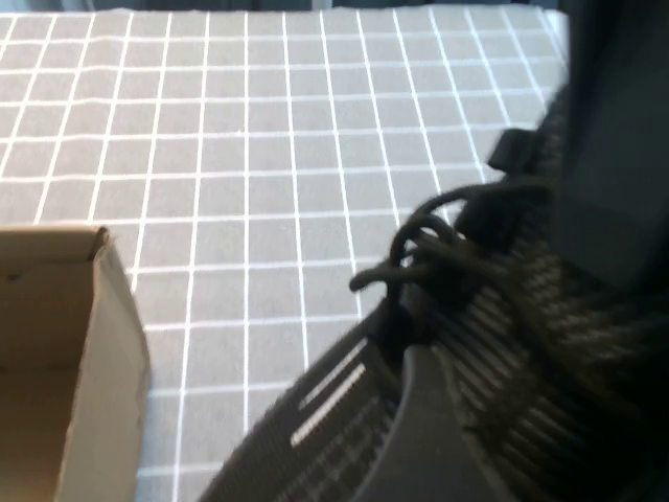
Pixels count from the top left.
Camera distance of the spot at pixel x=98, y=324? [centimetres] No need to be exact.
Maybe 29 centimetres.
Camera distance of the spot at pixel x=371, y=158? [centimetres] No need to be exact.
The depth is 54 centimetres.
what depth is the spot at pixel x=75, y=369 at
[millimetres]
402 millimetres.
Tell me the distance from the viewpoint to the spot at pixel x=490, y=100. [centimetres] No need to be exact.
Around 59 centimetres.
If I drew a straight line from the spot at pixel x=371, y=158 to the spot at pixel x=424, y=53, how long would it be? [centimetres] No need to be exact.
I get 16 centimetres.
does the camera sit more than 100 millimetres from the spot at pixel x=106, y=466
yes
